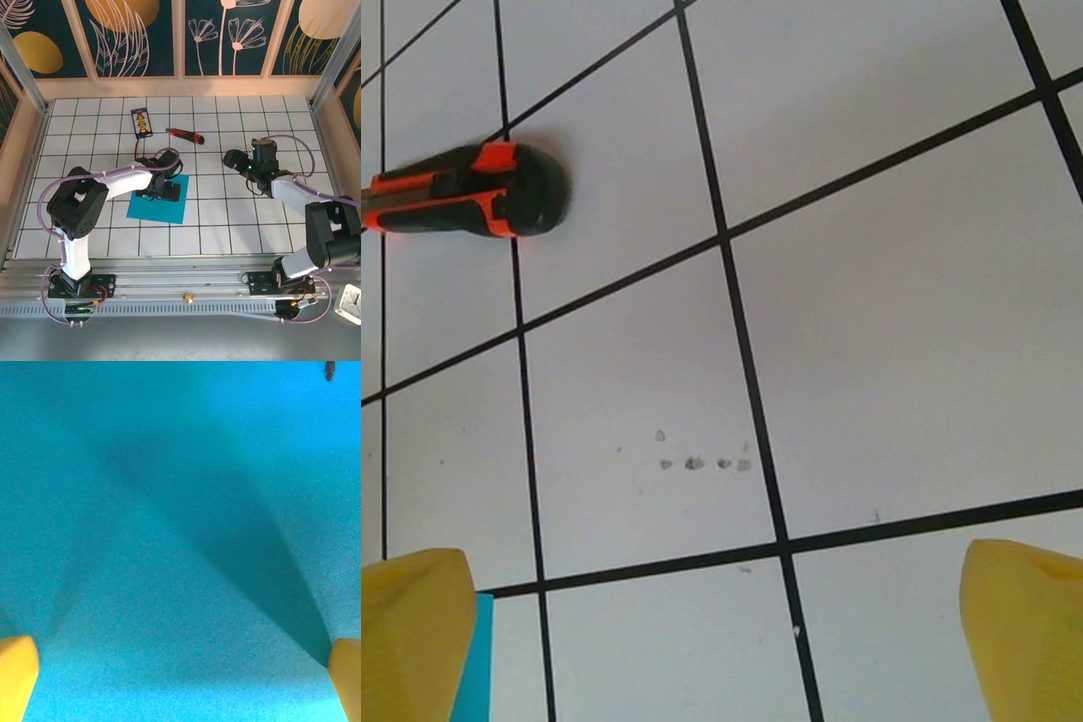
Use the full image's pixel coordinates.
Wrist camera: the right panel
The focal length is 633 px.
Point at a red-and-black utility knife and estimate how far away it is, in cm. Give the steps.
Position in the image: (459, 192)
Opposite edges: (460, 232), (464, 145)
Size in the image = √((464 − 460)² + (232 − 145)²) = 87 px
Real size ≈ 3.8 cm
Distance = focal length × real size / size in the image = 633 × 3.8 / 87 = 27.6 cm
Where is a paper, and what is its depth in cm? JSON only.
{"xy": [483, 667], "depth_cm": 23.5}
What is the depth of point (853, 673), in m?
0.163
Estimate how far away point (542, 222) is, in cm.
25.1
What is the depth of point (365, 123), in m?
0.369
